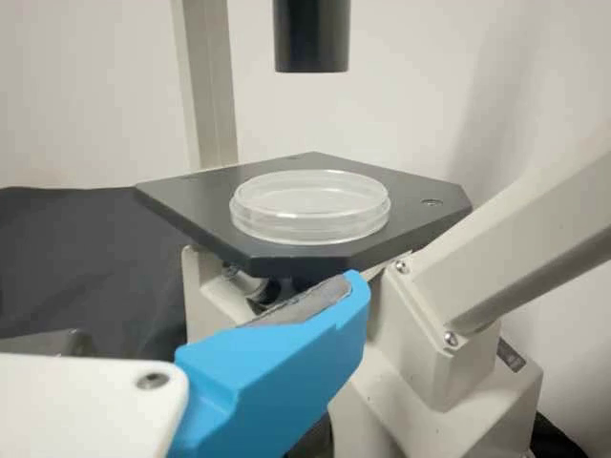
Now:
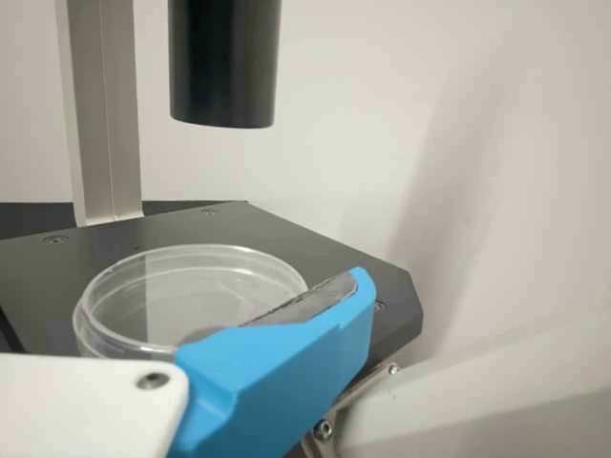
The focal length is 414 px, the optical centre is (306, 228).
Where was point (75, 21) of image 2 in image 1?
[188, 9]
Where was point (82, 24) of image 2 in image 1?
[193, 11]
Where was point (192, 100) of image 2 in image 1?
[291, 53]
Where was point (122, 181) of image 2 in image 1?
[224, 136]
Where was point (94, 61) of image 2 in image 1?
[202, 40]
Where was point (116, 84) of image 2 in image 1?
[218, 57]
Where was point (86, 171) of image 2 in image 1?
[199, 128]
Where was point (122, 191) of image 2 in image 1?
[224, 144]
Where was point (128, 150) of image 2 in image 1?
[227, 110]
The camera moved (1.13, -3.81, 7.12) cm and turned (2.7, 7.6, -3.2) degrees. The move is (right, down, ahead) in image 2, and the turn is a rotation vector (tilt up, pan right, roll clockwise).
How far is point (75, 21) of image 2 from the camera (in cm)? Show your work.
In image 1: (188, 9)
Lens distortion: small
With the camera's turn undone = (188, 9) rotated by (-2.7, -7.6, 3.2) degrees = (142, 16)
Parallax in x = 142 - 75 = 67 px
Pixels from centre = 142 - 306 = -164 px
Depth = (focal length × move right - pixels from centre × move ahead) / parallax = (414 × 1.13 - (-164) × 7.12) / 67 = (467.82 - (-1167.68)) / 67 = 1635.5 / 67 = 24.4 cm
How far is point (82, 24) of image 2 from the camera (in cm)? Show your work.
In image 1: (193, 11)
Lens distortion: small
With the camera's turn undone = (193, 11) rotated by (-2.7, -7.6, 3.2) degrees = (147, 19)
Parallax in x = 147 - 82 = 65 px
Pixels from centre = 147 - 306 = -159 px
Depth = (focal length × move right - pixels from centre × move ahead) / parallax = (414 × 1.13 - (-159) × 7.12) / 65 = (467.82 - (-1132.08)) / 65 = 1599.9 / 65 = 24.6 cm
